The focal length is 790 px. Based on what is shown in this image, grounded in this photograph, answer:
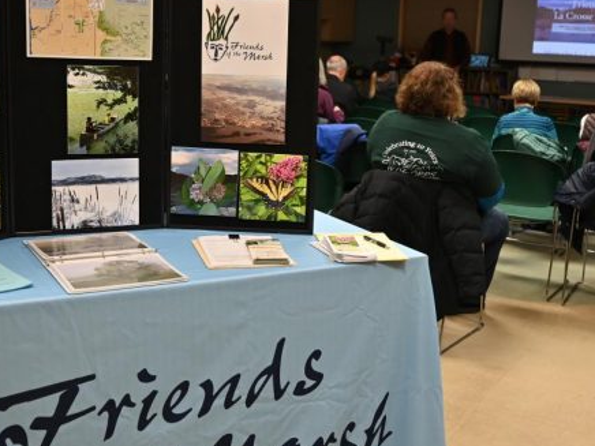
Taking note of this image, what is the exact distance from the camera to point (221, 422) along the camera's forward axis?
1908 mm

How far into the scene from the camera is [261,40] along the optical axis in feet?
6.67

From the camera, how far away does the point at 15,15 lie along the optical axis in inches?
72.6

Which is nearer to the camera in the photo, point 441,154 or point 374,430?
point 374,430

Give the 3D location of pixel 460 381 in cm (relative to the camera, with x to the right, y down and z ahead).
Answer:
(64, 62, 314)

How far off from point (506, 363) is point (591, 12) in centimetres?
826

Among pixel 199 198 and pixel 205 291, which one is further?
pixel 199 198

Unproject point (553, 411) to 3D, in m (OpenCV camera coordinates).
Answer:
(0.93, 0.68, 2.90)

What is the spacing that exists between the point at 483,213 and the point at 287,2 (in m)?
1.56

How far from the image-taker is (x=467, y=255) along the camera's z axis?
115 inches

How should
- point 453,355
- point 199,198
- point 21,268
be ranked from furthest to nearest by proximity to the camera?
1. point 453,355
2. point 199,198
3. point 21,268

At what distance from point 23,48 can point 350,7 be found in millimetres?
10783

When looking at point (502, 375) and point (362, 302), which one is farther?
point (502, 375)

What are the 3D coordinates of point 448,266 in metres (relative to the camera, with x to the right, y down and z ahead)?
(0.56, 0.16, 2.95)

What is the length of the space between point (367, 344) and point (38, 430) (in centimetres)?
83

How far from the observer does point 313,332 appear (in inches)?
77.9

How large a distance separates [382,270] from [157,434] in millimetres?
683

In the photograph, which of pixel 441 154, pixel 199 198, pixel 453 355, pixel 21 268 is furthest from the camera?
pixel 453 355

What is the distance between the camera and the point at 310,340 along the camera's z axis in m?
1.98

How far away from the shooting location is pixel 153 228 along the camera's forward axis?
2153mm

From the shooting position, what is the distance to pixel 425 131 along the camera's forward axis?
2925 mm

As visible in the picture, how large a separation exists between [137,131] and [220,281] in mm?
490

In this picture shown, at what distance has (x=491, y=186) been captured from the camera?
2929mm
